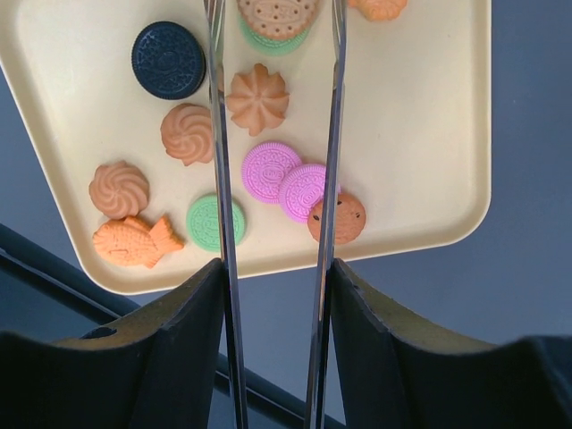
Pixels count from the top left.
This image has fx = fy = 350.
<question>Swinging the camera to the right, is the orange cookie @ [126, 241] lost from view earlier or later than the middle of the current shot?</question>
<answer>earlier</answer>
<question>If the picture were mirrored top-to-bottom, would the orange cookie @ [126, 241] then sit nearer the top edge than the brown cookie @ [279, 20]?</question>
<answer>yes</answer>
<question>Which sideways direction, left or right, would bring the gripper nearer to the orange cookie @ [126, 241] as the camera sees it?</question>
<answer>left</answer>
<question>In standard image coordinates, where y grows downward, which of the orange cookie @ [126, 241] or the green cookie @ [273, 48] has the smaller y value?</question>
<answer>the green cookie</answer>
